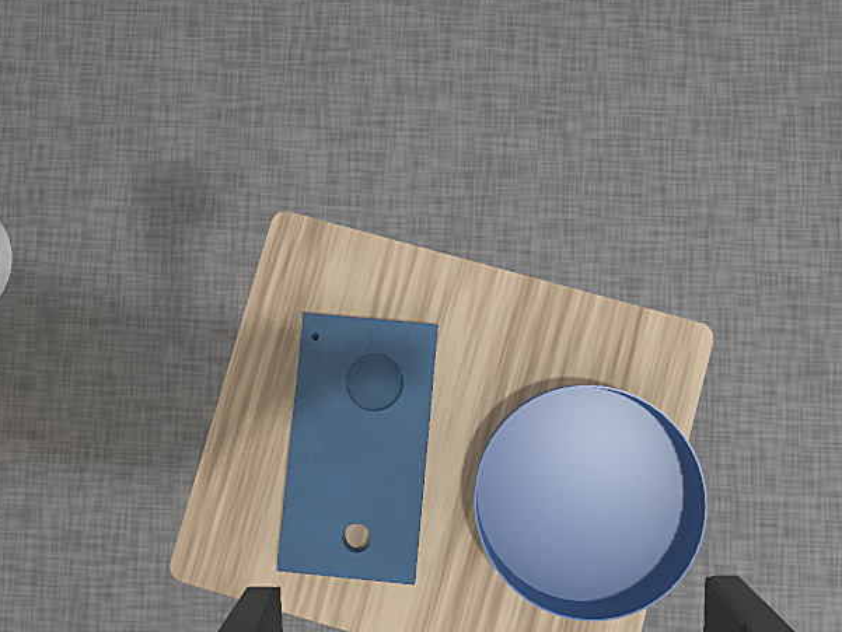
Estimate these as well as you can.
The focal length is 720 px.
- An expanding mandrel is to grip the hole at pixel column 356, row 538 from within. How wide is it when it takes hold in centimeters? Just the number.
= 1.9
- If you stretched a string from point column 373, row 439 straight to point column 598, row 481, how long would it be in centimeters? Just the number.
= 15.2
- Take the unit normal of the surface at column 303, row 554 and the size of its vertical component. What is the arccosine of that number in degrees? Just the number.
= 0
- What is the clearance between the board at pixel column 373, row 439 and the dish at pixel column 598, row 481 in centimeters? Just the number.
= 3.3
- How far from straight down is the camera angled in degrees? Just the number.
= 4
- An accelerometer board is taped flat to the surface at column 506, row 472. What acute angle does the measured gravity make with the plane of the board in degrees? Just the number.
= 90
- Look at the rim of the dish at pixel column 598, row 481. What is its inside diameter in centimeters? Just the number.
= 14.2
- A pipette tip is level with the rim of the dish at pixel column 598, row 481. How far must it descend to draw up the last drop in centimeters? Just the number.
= 3.0
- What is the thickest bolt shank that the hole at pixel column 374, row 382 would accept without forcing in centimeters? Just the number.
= 3.9
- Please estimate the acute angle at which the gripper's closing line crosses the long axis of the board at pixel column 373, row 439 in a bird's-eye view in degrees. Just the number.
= 84
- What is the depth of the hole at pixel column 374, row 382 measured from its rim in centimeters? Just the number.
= 0.8
